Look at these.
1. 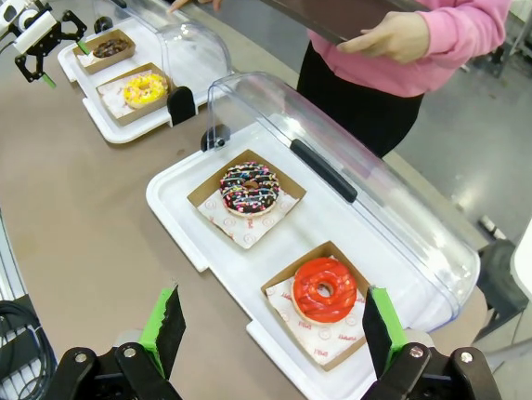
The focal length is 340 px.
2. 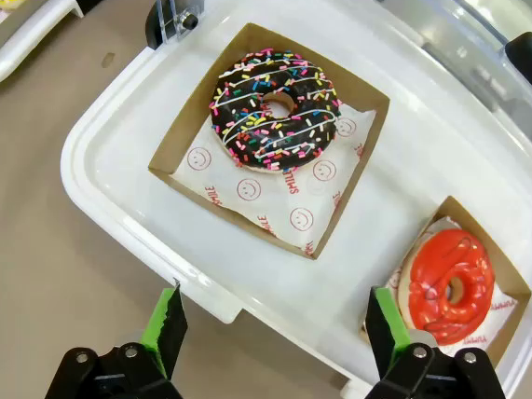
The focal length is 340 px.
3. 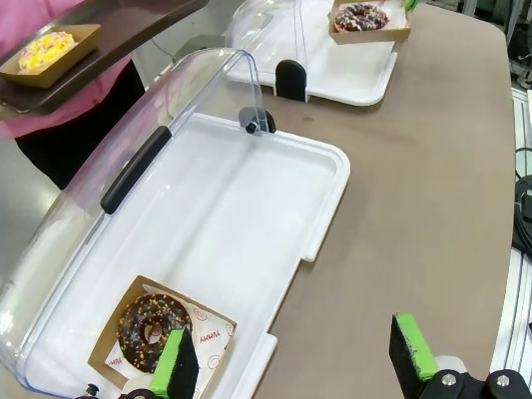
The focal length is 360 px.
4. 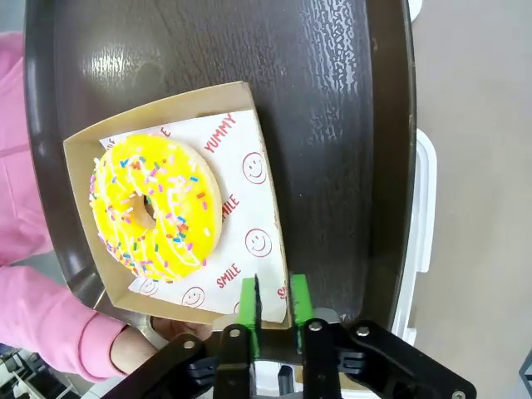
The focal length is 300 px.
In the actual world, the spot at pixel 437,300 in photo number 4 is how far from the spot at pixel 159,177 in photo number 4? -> ~395 millimeters
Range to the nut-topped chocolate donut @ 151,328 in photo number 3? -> ~381 millimeters
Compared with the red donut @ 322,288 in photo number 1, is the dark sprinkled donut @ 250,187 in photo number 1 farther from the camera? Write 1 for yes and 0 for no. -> 1
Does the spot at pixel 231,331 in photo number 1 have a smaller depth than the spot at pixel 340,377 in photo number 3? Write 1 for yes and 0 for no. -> 0
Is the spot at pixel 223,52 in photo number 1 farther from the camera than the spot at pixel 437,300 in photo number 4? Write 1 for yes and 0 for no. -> 1
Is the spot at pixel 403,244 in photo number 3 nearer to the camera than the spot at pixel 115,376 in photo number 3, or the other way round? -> the spot at pixel 115,376 in photo number 3
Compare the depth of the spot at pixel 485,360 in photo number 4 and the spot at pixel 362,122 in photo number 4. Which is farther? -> the spot at pixel 485,360 in photo number 4
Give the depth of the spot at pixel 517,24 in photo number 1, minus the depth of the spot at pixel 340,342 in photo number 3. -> 2726 millimeters
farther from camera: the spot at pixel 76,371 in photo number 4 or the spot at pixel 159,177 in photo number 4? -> the spot at pixel 76,371 in photo number 4
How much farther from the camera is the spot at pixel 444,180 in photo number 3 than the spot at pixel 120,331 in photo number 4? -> 249 millimeters
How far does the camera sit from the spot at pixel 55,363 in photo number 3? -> ~373 millimeters
